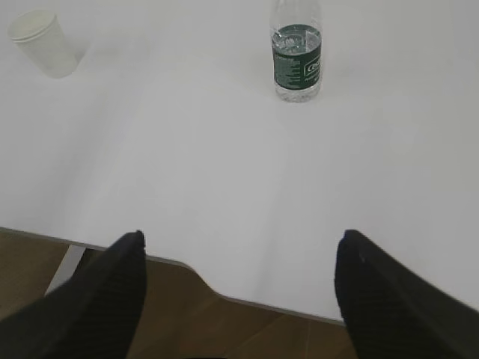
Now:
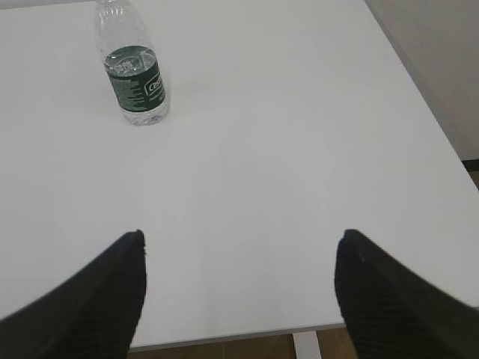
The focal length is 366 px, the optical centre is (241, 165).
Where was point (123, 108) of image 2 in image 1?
[278, 84]
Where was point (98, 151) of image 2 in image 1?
[247, 119]
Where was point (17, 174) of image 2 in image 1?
[180, 127]
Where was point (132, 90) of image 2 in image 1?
[291, 69]
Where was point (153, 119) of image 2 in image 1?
[302, 98]
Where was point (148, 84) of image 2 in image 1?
[308, 64]
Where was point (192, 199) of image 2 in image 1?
[326, 185]
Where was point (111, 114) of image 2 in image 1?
[264, 87]
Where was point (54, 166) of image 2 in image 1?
[209, 126]
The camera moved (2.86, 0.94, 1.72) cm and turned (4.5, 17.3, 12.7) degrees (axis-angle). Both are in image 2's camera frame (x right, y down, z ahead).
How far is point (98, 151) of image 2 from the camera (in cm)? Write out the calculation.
In image 1: (247, 119)
Lens distortion: small
Corrected for the turn = (247, 119) rotated by (-4.5, -17.3, -12.7) degrees = (127, 159)
Parallax in x = 127 - 98 = 29 px
Pixels from centre = 127 - 241 = -114 px
Depth = (focal length × move right - pixels from centre × move ahead) / parallax = (366 × 2.86 - (-114) × 1.72) / 29 = (1046.76 - (-196.08)) / 29 = 1242.84 / 29 = 42.9 cm
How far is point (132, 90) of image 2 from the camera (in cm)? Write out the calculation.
In image 1: (291, 69)
Lens distortion: small
Corrected for the turn = (291, 69) rotated by (-4.5, -17.3, -12.7) degrees = (161, 102)
Parallax in x = 161 - 132 = 29 px
Pixels from centre = 161 - 241 = -80 px
Depth = (focal length × move right - pixels from centre × move ahead) / parallax = (366 × 2.86 - (-80) × 1.72) / 29 = (1046.76 - (-137.6)) / 29 = 1184.36 / 29 = 40.8 cm
